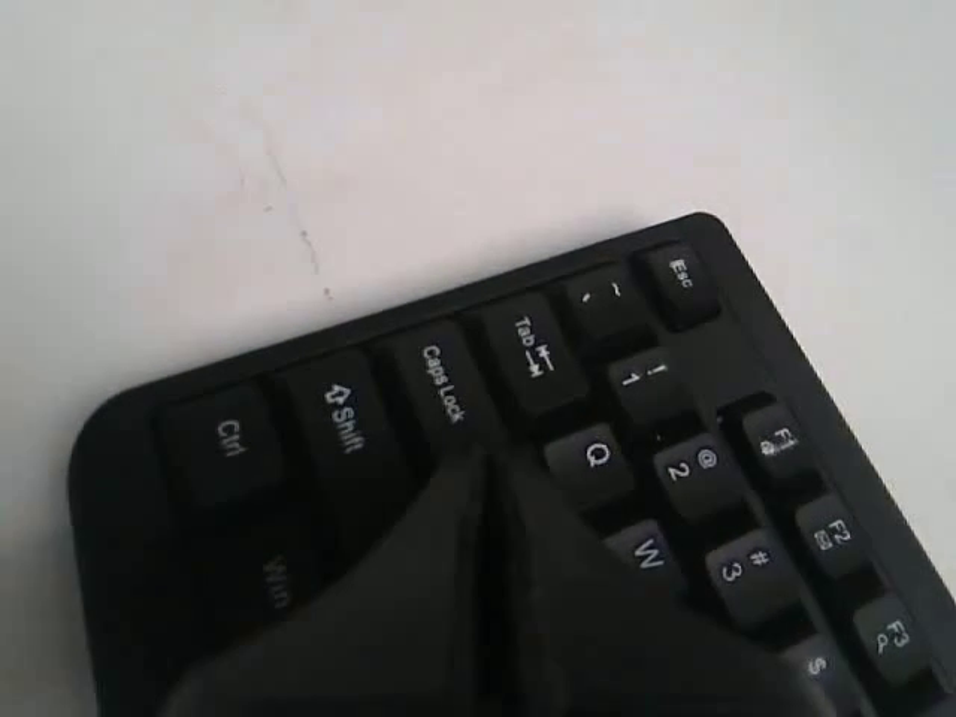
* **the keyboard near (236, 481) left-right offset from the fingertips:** 4.1cm left
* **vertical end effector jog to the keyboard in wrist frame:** 0.8cm up
